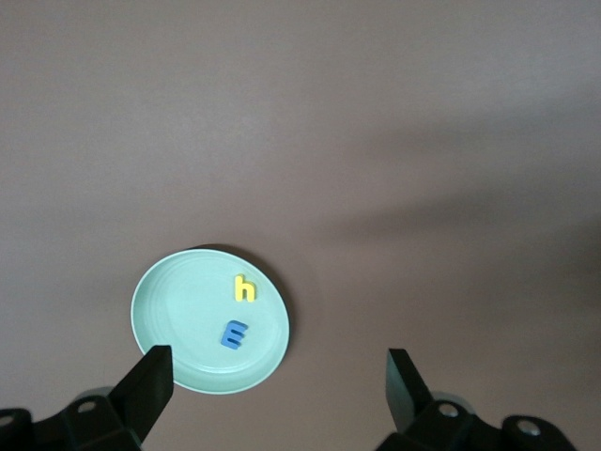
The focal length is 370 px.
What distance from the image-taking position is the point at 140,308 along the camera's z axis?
457 mm

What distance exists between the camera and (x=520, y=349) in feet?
1.501

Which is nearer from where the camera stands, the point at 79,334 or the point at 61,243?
the point at 61,243

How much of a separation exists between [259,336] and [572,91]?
0.453 meters

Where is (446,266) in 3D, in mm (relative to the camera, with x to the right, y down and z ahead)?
(172, 44, 437)

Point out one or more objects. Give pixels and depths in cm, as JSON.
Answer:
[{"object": "green plate", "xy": [177, 320], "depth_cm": 47.6}]

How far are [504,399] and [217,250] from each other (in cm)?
42.1

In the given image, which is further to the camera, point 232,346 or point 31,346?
point 31,346

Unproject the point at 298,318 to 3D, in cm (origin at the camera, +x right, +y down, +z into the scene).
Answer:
(-0.7, 11.5, 46.7)

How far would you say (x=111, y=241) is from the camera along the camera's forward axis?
0.458 metres

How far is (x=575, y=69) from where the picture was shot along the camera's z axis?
0.375 m

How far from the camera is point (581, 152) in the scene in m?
0.395

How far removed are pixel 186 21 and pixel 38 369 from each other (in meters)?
0.509

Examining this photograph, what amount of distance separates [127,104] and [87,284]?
238mm

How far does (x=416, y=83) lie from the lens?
389mm

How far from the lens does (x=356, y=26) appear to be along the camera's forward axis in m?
0.379

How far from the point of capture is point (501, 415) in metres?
0.483

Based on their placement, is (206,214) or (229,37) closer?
(229,37)
